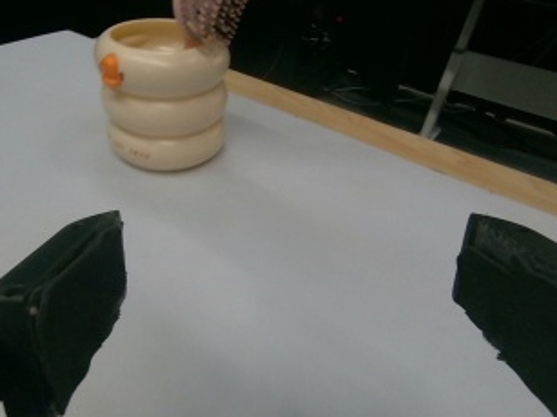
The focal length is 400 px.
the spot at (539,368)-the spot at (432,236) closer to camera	the spot at (539,368)
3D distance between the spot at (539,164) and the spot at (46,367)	202.0 centimetres
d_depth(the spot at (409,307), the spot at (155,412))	6.8 centimetres
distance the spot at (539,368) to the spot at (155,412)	16.4 centimetres
